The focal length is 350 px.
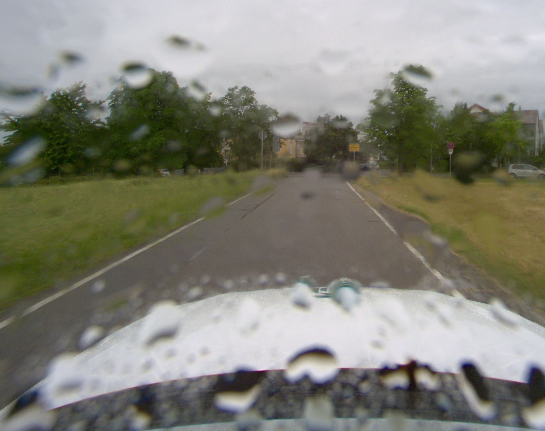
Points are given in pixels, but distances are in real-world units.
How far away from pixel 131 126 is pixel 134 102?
8.06ft

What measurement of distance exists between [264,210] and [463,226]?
17.4 ft

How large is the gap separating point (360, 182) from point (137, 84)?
23860mm

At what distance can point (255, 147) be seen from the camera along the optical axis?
37.8 m

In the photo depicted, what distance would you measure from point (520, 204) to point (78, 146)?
103 feet

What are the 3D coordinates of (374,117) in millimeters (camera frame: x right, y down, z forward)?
(9480, -8778, 30761)

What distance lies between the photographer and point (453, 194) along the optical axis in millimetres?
12434

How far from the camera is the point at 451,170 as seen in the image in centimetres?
4304

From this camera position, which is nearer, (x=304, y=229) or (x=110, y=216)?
(x=304, y=229)

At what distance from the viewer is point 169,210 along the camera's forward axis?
9.96 m

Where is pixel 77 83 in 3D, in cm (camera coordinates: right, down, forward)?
(-1726, -1176, 3297)

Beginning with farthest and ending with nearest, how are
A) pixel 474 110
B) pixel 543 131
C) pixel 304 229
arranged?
1. pixel 543 131
2. pixel 474 110
3. pixel 304 229

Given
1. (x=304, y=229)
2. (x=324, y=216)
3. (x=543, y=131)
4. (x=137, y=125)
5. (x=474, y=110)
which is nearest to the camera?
(x=304, y=229)

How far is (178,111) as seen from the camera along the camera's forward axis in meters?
33.7

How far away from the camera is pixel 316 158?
5248 centimetres

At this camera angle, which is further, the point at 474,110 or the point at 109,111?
the point at 474,110

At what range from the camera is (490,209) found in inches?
364

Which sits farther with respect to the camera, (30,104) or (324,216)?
(30,104)

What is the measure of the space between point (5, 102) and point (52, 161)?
20.7 ft

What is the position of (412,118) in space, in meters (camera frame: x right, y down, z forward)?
(11.61, -7.80, 27.20)

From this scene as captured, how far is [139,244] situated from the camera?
7.19 metres

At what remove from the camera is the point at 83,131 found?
33.1 m

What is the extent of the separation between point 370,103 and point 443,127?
17077 mm
